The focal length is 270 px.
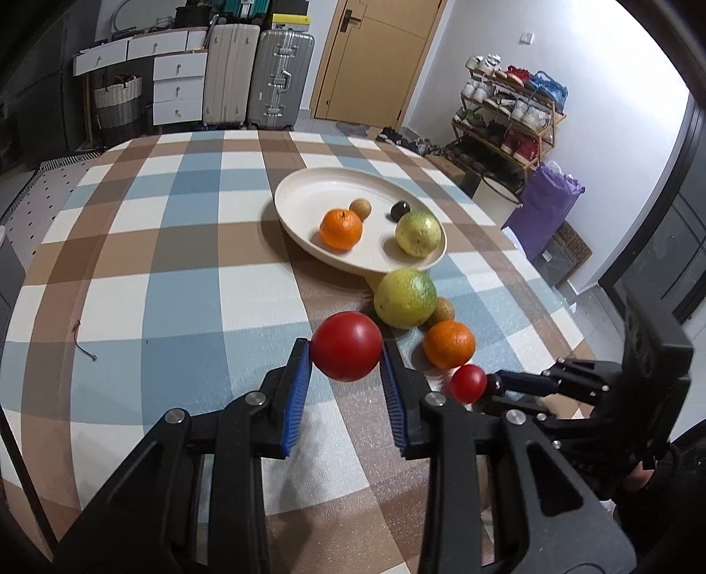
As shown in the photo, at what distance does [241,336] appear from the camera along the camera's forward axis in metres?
0.21

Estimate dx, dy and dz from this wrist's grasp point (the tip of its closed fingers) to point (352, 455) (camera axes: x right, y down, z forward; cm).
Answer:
(0.6, 9.7, 3.8)

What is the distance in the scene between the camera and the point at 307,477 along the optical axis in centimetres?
14.9

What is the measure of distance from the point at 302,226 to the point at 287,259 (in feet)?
0.20

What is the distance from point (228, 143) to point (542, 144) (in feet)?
6.49

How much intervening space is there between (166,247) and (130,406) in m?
0.18

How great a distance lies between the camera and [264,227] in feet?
1.05

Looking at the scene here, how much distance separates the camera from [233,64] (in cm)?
137.1

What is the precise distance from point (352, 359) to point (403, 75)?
3.18 meters

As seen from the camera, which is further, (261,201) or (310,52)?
(310,52)

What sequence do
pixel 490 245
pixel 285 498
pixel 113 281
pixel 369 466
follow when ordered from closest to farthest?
pixel 285 498
pixel 369 466
pixel 113 281
pixel 490 245

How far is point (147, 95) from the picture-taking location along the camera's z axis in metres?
1.27

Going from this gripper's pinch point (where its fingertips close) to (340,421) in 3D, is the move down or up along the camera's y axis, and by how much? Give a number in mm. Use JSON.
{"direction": "down", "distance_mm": 76}

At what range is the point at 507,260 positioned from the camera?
1.433 ft

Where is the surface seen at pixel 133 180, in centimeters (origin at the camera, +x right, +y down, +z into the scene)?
(-34.1, -15.4, 31.6)

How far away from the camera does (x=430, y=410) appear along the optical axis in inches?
2.86

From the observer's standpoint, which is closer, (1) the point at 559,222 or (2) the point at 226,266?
(2) the point at 226,266

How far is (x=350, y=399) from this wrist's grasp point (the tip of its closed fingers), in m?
0.10

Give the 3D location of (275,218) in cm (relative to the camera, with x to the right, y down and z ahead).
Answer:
(-9.1, -7.6, 33.9)

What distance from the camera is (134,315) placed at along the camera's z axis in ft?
0.61

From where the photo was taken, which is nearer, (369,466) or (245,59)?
(369,466)

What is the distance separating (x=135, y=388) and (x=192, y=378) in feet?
0.17

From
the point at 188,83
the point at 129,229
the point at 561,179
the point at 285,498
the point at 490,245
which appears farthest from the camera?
the point at 188,83

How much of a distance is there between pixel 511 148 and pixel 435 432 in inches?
79.53

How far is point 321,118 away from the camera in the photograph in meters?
2.53

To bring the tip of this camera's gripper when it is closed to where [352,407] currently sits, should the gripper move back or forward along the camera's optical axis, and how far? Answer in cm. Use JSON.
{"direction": "forward", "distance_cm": 6.6}

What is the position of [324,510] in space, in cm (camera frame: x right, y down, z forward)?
(-1.5, 15.8, 13.3)
